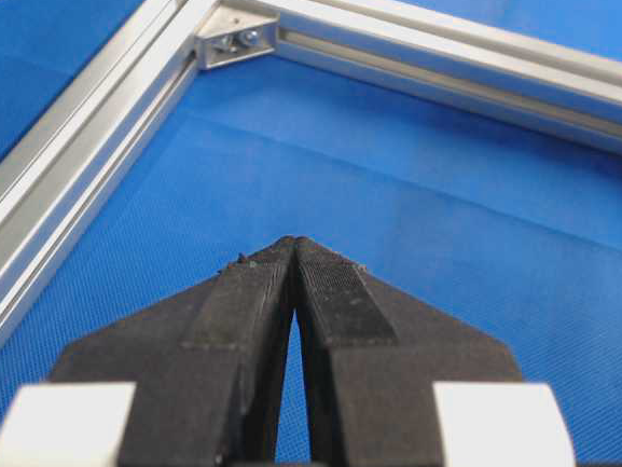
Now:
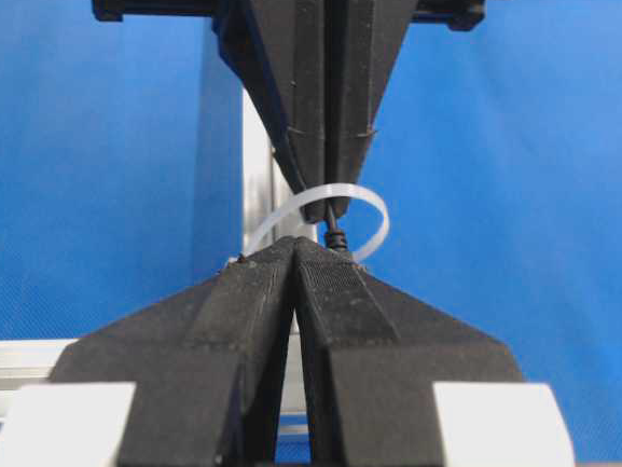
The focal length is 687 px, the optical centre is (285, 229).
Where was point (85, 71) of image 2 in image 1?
hidden
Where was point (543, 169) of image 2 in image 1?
out of view
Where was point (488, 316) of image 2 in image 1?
out of view
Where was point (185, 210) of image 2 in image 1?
out of view
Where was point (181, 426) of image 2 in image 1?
on the gripper
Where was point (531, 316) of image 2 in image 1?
out of view
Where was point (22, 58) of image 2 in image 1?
hidden
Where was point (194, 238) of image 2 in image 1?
out of view
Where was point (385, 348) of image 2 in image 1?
on the gripper
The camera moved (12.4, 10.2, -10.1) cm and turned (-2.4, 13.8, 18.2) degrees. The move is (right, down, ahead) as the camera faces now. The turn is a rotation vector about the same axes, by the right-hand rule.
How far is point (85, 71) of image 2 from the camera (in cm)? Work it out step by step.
Same point in image 1: hidden, so can't triangulate
Estimated depth ≈ 35.6 cm
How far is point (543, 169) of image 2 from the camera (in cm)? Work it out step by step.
Same point in image 1: out of view, so can't triangulate
Estimated depth ≈ 33.4 cm
